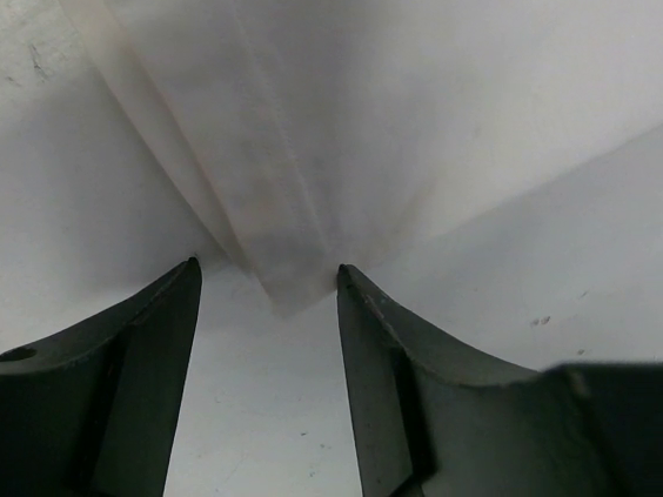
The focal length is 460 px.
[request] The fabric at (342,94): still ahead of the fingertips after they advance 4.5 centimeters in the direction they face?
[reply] no
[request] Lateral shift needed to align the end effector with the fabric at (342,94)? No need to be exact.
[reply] 2 centimeters right
